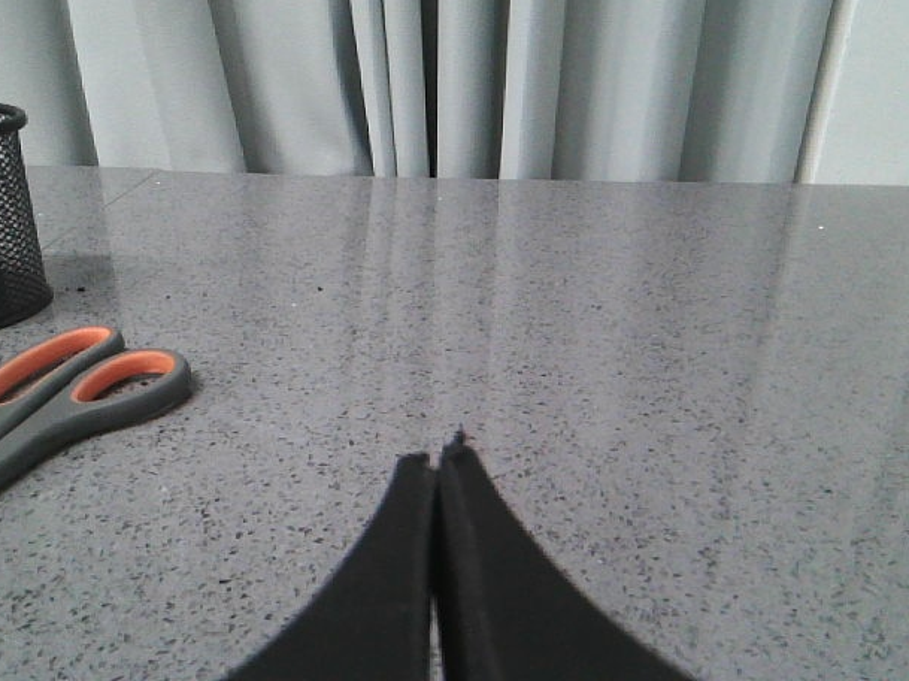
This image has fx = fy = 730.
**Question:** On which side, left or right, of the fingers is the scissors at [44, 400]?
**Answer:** left

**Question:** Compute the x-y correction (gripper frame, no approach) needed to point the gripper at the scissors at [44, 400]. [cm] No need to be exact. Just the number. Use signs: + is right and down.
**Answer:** (-15, 6)

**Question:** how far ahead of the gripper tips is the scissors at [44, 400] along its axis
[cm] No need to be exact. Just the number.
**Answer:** 16

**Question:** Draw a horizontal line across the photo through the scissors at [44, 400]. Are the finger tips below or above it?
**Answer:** below

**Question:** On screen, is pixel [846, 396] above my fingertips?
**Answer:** yes

